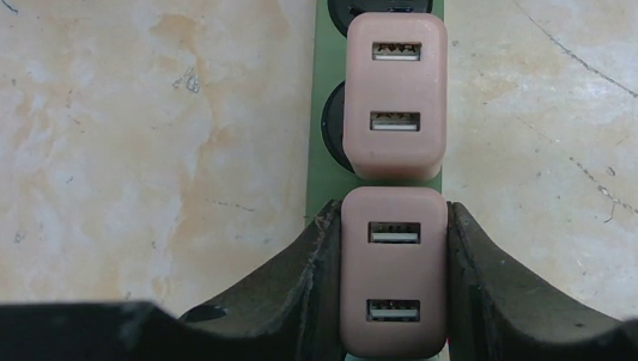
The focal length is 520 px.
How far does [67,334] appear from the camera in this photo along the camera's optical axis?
37 millimetres

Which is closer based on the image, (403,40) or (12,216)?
(403,40)

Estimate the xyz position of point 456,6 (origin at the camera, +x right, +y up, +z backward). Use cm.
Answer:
(5.6, 7.1, -20.2)

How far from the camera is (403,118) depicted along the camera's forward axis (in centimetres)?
12.5

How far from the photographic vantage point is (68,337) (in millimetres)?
36

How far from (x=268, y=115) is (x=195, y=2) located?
0.203 ft

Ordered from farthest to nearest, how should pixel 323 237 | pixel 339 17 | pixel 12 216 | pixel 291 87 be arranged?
pixel 12 216, pixel 291 87, pixel 339 17, pixel 323 237

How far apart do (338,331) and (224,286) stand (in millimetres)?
106

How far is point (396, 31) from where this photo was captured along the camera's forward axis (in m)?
0.13

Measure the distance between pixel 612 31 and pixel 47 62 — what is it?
0.791 feet

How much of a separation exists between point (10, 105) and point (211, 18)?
3.83 inches

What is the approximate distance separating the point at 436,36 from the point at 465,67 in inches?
3.19

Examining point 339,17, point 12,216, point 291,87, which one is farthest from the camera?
point 12,216

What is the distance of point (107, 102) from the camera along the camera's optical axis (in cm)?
23.5

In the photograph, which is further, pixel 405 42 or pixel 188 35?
pixel 188 35

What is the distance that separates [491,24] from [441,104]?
96mm

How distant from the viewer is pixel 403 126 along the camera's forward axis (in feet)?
0.41

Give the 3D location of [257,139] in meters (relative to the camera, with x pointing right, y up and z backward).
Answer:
(-0.024, 0.017, -0.216)

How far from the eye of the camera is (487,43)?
0.647ft

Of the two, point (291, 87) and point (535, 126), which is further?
point (291, 87)

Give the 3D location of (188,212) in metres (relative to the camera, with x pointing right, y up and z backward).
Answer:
(-0.052, -0.012, -0.220)

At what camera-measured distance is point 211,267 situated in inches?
8.48

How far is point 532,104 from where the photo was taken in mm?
191
